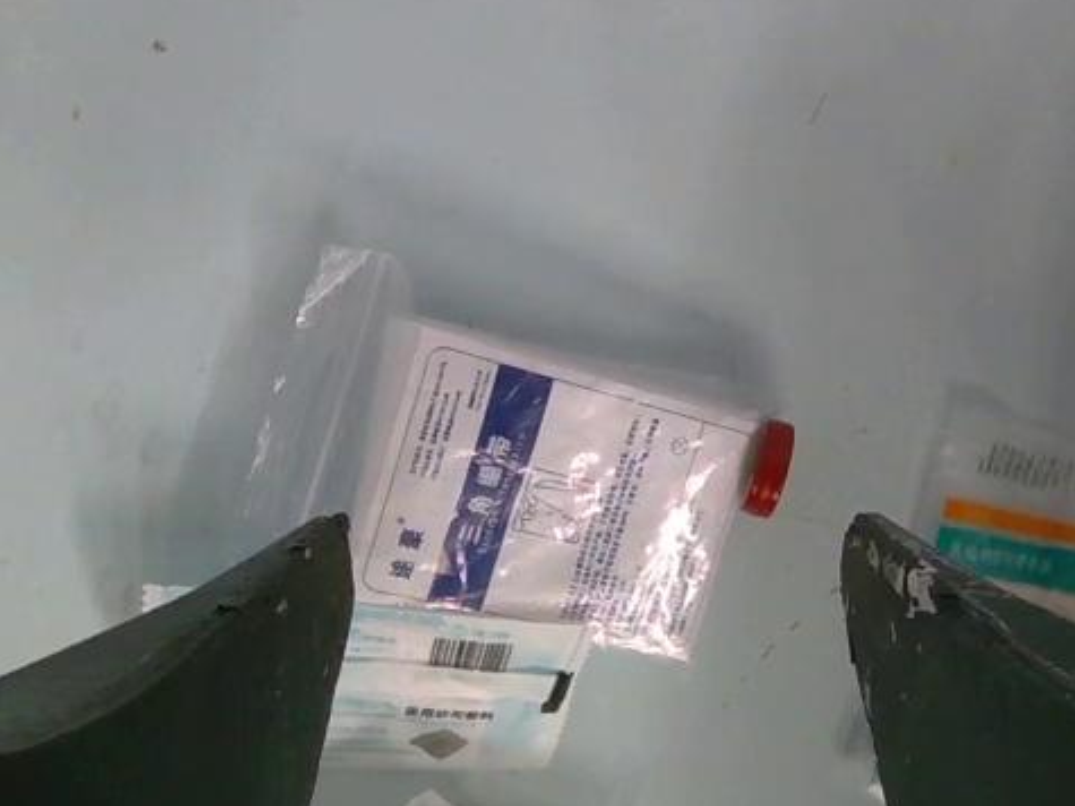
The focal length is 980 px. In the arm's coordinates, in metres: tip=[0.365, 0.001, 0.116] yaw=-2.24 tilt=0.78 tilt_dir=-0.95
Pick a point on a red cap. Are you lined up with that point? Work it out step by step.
Red cap: at (770, 469)
Spot straight below the gripper: (505, 460)
Gap right in the picture ≈ 0.069 m
Gap up in the picture ≈ -0.007 m
Picture right, in the arm's axes = (cos(yaw), sin(yaw)) = (cos(-2.24), sin(-2.24)) = (-0.620, -0.784)
Picture up, in the arm's axes = (-sin(yaw), cos(yaw)) = (0.784, -0.620)
Move = gap right × picture right + gap up × picture up = 0.069 × (-0.620, -0.784) + (-0.007) × (0.784, -0.620) = (-0.048, -0.050) m
New position = tip + move = (0.365, 0.001) + (-0.048, -0.050) = (0.317, -0.049) m
Length of the move = √((-0.048)² + (-0.050)²) = 0.069 m
Lined up (within 0.02 m)? 0.069 ≥ 0.02, so no
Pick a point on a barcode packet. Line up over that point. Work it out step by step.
Barcode packet: at (451, 680)
Spot straight below the gripper: (505, 460)
Gap right in the picture ≈ -0.013 m
Gap up in the picture ≈ -0.056 m
Picture right, in the arm's axes = (cos(yaw), sin(yaw)) = (cos(-2.24), sin(-2.24)) = (-0.620, -0.784)
Picture up, in the arm's axes = (-sin(yaw), cos(yaw)) = (0.784, -0.620)
Move = gap right × picture right + gap up × picture up = -0.013 × (-0.620, -0.784) + (-0.056) × (0.784, -0.620) = (-0.036, 0.045) m
New position = tip + move = (0.365, 0.001) + (-0.036, 0.045) = (0.329, 0.046) m
Length of the move = √((-0.036)² + 0.045²) = 0.058 m
Lined up before the move (within 0.02 m)? 0.058 ≥ 0.02, so no
